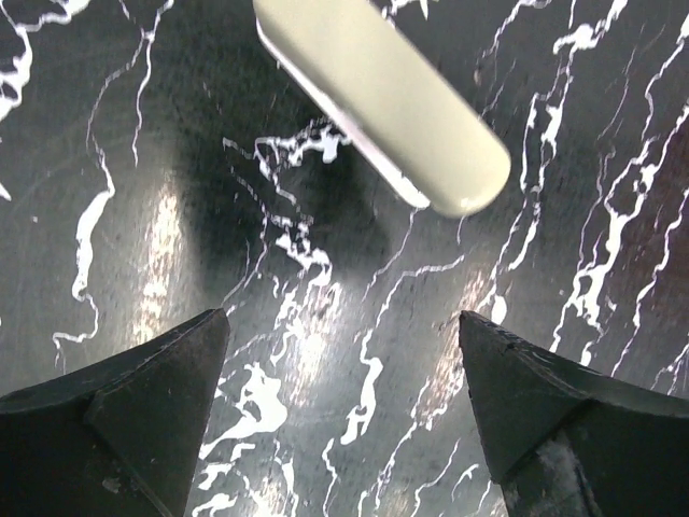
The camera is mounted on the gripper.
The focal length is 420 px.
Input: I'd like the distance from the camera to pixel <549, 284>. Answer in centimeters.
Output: 22 centimeters
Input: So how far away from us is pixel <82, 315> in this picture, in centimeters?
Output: 18 centimeters
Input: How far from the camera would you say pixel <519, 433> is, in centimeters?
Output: 10 centimeters
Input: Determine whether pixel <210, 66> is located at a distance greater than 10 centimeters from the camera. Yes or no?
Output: Yes
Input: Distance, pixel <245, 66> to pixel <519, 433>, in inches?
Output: 6 inches
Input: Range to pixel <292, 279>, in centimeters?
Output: 20 centimeters
